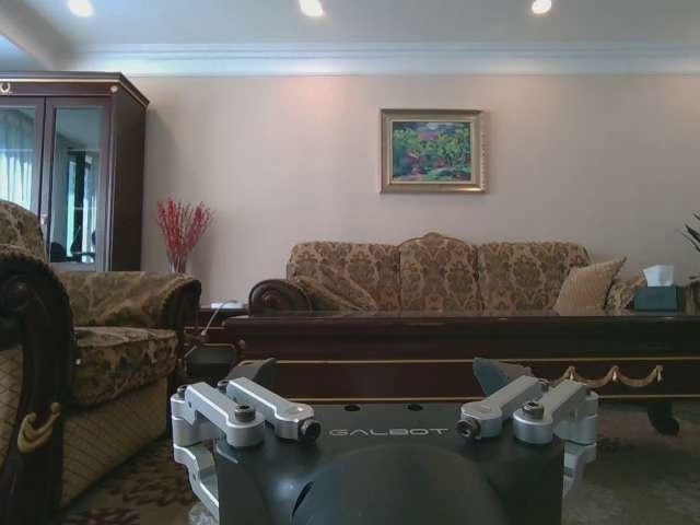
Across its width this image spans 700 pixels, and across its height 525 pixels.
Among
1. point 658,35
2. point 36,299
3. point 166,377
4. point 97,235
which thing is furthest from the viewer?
point 658,35

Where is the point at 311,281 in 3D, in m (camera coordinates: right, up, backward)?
(-0.224, -0.070, -2.378)

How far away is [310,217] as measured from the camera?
125.45 inches

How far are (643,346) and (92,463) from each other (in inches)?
57.53

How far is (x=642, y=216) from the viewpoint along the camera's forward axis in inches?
125.18

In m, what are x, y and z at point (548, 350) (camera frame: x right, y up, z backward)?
(0.477, -0.198, -1.040)

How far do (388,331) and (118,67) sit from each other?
3.373 metres

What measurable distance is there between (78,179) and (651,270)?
321.3cm

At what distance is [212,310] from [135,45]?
7.592ft

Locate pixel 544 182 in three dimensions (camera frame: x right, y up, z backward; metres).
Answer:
(1.437, 0.650, -3.205)

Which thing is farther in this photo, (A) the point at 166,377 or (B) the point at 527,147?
(B) the point at 527,147

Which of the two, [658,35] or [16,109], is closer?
[16,109]

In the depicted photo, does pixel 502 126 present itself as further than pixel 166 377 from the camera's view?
Yes

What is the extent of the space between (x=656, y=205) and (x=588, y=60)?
47.80 inches

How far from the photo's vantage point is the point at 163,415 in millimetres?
1544

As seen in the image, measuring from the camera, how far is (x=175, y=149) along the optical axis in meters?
3.219

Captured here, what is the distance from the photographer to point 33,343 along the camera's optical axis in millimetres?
942

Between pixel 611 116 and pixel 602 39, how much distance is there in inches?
22.39

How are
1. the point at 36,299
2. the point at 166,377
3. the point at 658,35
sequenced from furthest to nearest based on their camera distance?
the point at 658,35 → the point at 166,377 → the point at 36,299

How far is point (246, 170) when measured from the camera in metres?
3.210

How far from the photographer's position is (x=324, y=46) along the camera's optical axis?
3252mm

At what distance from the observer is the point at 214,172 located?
3.207 meters

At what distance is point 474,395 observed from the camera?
40.74 inches
